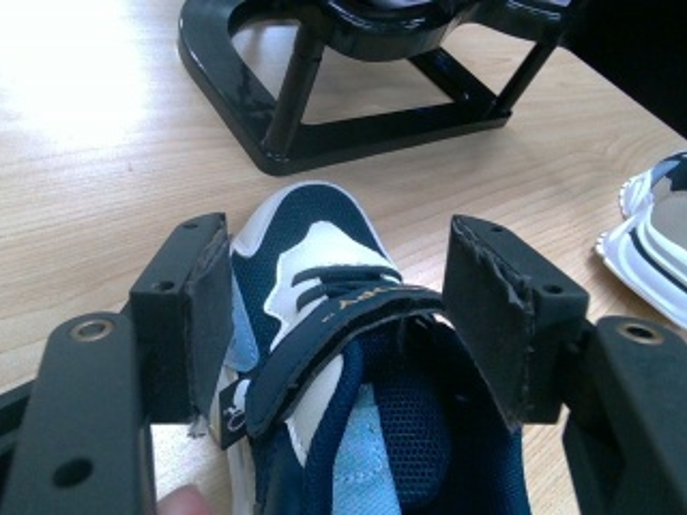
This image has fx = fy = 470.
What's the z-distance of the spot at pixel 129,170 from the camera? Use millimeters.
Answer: 249
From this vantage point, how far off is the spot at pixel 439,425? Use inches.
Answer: 5.9
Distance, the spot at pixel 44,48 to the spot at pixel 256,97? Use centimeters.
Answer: 13.9
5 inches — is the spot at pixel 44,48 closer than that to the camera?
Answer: no
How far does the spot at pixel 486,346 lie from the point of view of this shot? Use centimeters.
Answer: 9.9
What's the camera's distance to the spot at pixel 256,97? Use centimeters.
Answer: 31.0
